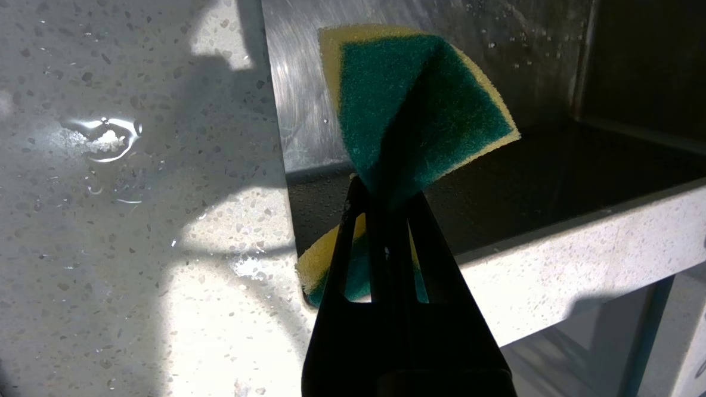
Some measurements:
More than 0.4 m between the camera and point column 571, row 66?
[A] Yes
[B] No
A
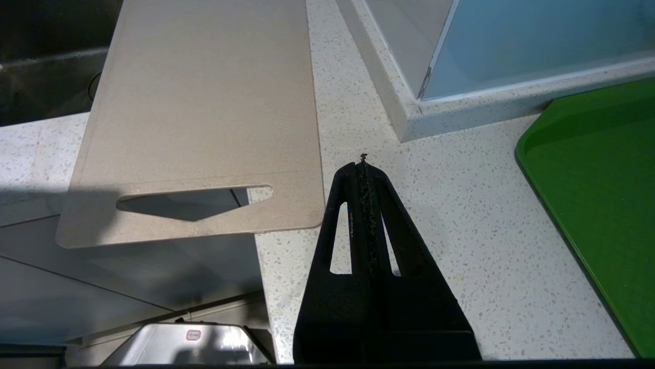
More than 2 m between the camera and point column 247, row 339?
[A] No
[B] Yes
A
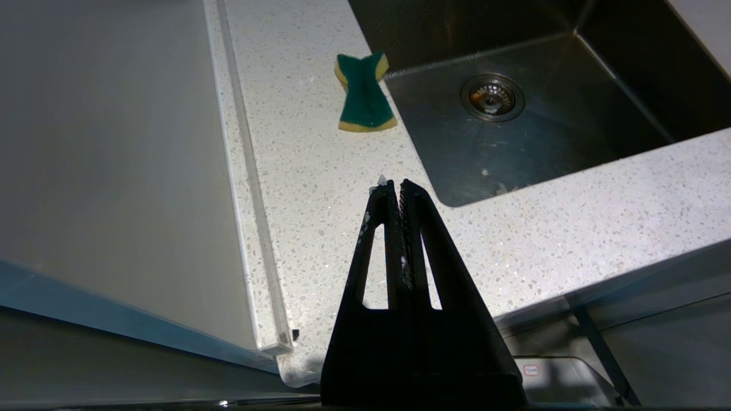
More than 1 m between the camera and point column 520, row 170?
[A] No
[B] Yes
A
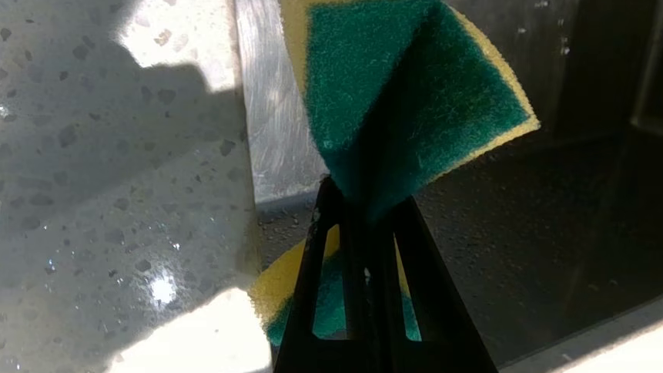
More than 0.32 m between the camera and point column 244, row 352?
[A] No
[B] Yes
A
